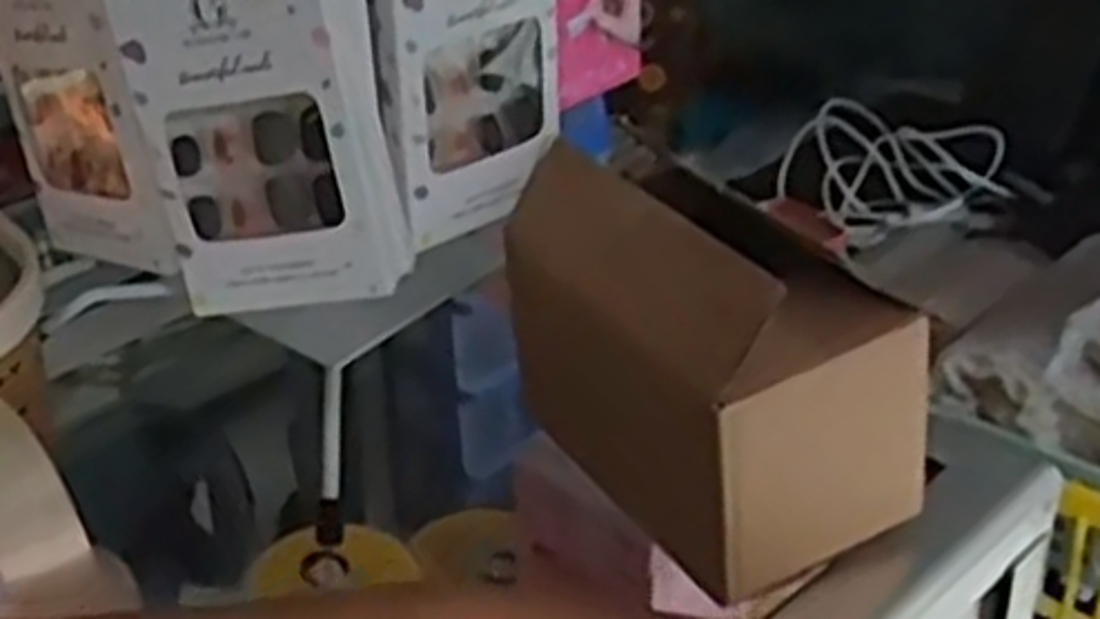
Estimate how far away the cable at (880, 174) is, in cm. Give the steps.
Edges: (782, 156), (1012, 198)
Physical span ≈ 19.9 cm
Span in the image = √((1012 - 782)² + (198 - 156)²) = 234 px
Focal length ≈ 1430 px
Distance = focal length · physical span / span in the image = 1430 · 19.9 / 234 = 121.6 cm
